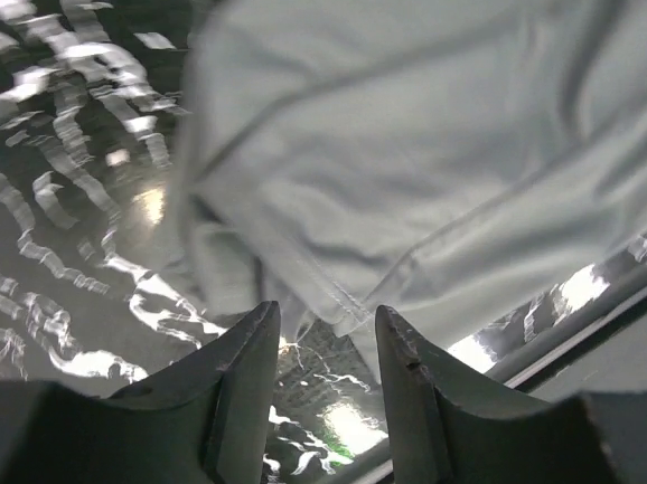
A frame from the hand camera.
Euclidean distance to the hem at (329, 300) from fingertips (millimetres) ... 123
